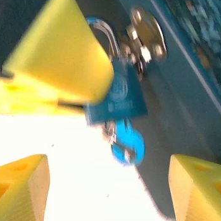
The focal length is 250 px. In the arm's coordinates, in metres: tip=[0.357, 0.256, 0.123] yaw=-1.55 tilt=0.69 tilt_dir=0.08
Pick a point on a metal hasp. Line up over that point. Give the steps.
Metal hasp: at (146, 44)
Where the gripper would land: (115, 148)
Gap right in the picture ≈ 0.015 m
Gap up in the picture ≈ 0.045 m
Picture right, in the arm's axes = (cos(yaw), sin(yaw)) = (cos(-1.55), sin(-1.55)) = (0.021, -1.000)
Picture up, in the arm's axes = (-sin(yaw), cos(yaw)) = (1.000, 0.021)
Move = gap right · picture right + gap up · picture up = 0.015 · (0.021, -1.000) + 0.045 · (1.000, 0.021) = (0.045, -0.014) m
Target = tip + move = (0.357, 0.256) + (0.045, -0.014) = (0.402, 0.242) m
Length of the move = √(0.045² + (-0.014)²) = 0.047 m
Lined up already (within 0.02 m)? 0.047 ≥ 0.02, so no
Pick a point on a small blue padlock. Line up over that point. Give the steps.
Small blue padlock: at (122, 96)
Where the gripper would land: (115, 148)
Gap right in the picture ≈ 0.006 m
Gap up in the picture ≈ 0.026 m
Picture right, in the arm's axes = (cos(yaw), sin(yaw)) = (cos(-1.55), sin(-1.55)) = (0.021, -1.000)
Picture up, in the arm's axes = (-sin(yaw), cos(yaw)) = (1.000, 0.021)
Move = gap right · picture right + gap up · picture up = 0.006 · (0.021, -1.000) + 0.026 · (1.000, 0.021) = (0.026, -0.005) m
Target = tip + move = (0.357, 0.256) + (0.026, -0.005) = (0.383, 0.251) m
Length of the move = √(0.026² + (-0.005)²) = 0.026 m
Lined up already (within 0.02 m)? 0.026 ≥ 0.02, so no
